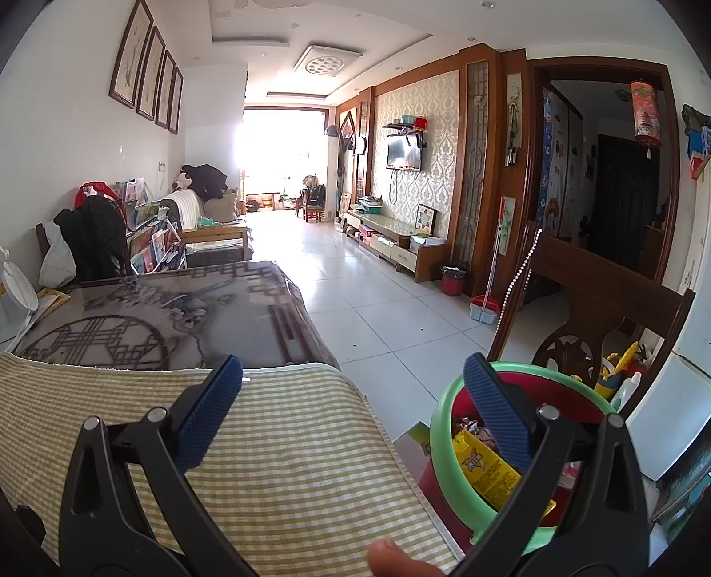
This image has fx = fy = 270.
How far is the spot at pixel (x=195, y=182) from where the picture was taken? Approximately 2.84m.
How far back from the lens is the green-rimmed red plastic bin at (x=449, y=462)? Around 0.18m.
camera to the spot at pixel (x=315, y=96) distance pls It's about 4.11m away.
Please tell me the depth of the spot at pixel (x=334, y=229) as seen from the camera. Somewhere near 4.50m.
Find which of the spot at pixel (x=231, y=418) and the spot at pixel (x=373, y=348) lies farther from the camera. The spot at pixel (x=373, y=348) is farther.
